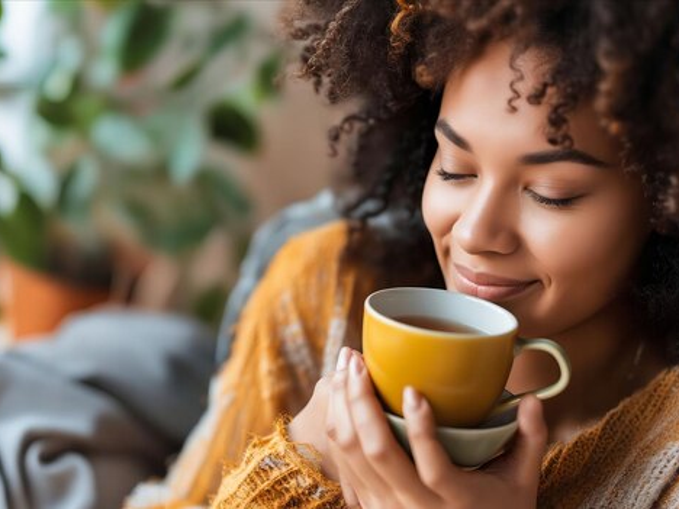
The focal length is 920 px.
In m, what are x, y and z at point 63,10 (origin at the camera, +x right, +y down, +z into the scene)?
(-0.45, -0.40, 1.52)

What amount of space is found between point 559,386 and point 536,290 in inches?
4.3

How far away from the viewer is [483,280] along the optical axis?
0.74m

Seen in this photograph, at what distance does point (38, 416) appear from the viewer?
112 centimetres

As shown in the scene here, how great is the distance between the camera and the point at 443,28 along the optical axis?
2.36 feet

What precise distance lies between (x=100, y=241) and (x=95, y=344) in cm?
48

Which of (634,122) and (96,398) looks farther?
(96,398)

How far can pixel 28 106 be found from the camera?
1.52 m

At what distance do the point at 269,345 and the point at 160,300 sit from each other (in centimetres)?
82

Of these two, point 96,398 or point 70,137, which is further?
point 70,137

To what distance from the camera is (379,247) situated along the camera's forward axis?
1002 millimetres

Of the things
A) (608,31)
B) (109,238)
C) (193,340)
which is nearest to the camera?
(608,31)

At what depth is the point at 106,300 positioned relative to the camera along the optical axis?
71.6 inches

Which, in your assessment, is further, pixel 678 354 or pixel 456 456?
pixel 678 354

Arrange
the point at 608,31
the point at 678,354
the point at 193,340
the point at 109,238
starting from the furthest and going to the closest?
the point at 109,238 → the point at 193,340 → the point at 678,354 → the point at 608,31

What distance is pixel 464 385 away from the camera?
63cm

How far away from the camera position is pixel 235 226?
1.70m

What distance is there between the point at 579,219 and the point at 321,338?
38 centimetres

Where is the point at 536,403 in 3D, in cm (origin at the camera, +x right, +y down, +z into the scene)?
(14, 11, 66)

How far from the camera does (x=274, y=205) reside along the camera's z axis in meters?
1.94

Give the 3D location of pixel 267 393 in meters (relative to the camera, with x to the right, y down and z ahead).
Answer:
(-0.08, 0.15, 0.97)

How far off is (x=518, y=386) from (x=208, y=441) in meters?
0.36

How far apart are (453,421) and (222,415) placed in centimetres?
42
